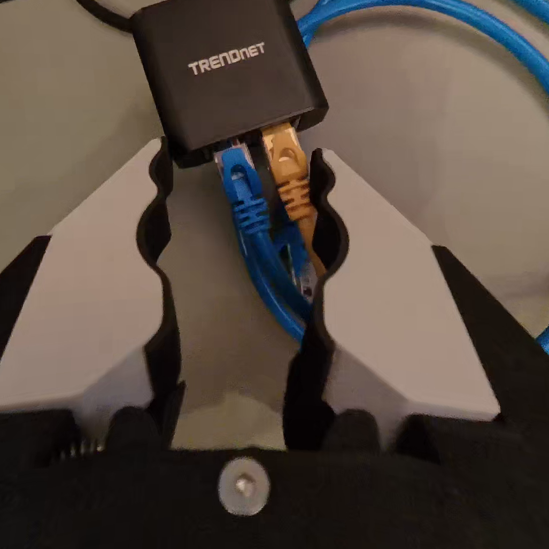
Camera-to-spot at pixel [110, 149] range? 17.8 centimetres
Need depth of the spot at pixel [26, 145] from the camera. 18.3 centimetres
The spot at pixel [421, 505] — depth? 5.6 centimetres
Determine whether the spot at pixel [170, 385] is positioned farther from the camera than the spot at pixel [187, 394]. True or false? false
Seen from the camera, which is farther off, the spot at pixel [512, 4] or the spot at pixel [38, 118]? the spot at pixel [38, 118]
